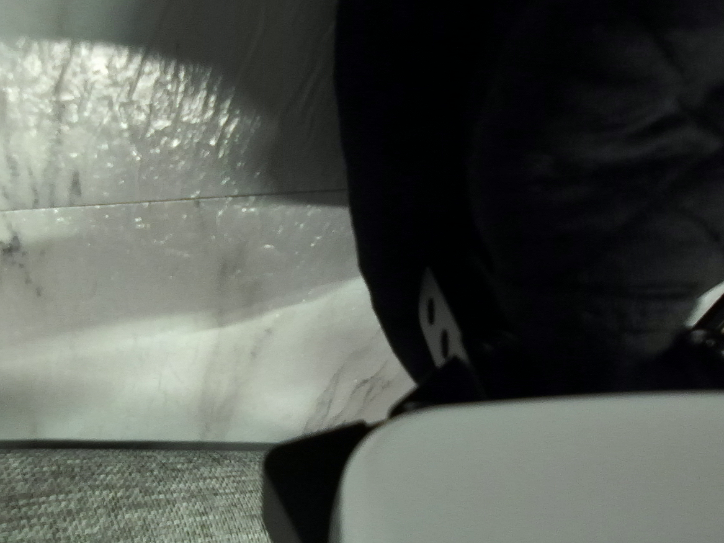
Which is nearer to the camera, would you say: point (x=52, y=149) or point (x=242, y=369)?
When point (x=52, y=149) and point (x=242, y=369) are compared by distance to the camera, the closer is point (x=52, y=149).
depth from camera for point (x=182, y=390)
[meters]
Relative to the camera, point (x=182, y=390) sits at a depth of 0.23 m.
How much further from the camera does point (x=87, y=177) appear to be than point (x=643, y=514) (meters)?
Depth-wise, point (x=87, y=177) exceeds point (x=643, y=514) by 0.07 m.
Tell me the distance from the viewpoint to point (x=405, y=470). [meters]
From the lens, point (x=405, y=470) is about 0.08 m away.
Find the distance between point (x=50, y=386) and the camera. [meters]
Point (x=50, y=386) appears at a camera distance of 0.18 m.
